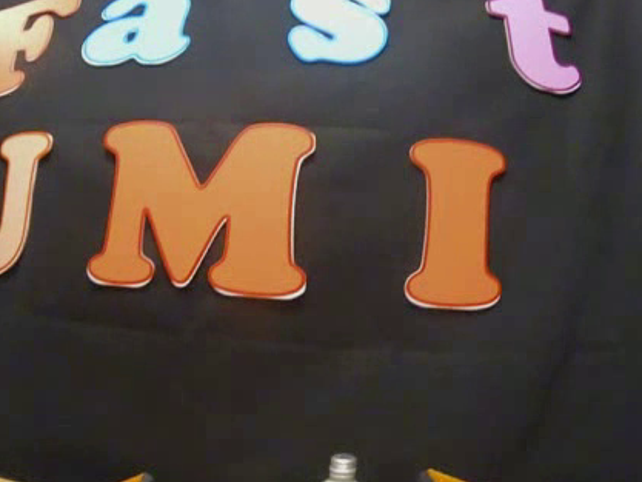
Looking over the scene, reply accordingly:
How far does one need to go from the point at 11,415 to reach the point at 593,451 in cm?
105.6

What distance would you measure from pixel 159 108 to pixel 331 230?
416 mm

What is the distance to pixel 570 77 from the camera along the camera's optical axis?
888mm

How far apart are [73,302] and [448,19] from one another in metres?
0.948

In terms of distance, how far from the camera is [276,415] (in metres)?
0.746

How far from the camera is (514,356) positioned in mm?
765

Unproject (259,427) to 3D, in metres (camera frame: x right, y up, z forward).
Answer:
(-0.095, -0.336, 0.742)

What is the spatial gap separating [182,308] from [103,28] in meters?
0.719

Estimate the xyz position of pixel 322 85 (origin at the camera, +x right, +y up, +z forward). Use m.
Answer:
(0.005, 0.323, 0.877)

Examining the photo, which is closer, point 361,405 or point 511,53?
point 361,405

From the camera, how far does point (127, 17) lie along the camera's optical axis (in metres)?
0.944

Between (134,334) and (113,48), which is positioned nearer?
(134,334)

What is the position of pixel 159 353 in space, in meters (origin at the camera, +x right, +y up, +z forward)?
(-0.262, -0.207, 0.772)

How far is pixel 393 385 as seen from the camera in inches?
29.78

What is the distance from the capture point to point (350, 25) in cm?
91.6

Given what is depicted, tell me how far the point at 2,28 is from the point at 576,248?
4.530ft

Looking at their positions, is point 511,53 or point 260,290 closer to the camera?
point 260,290

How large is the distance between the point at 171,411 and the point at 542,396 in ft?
2.020

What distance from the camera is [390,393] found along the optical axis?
75.4 cm

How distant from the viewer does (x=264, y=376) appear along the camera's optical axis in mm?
761

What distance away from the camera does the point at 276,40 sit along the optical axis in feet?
2.976
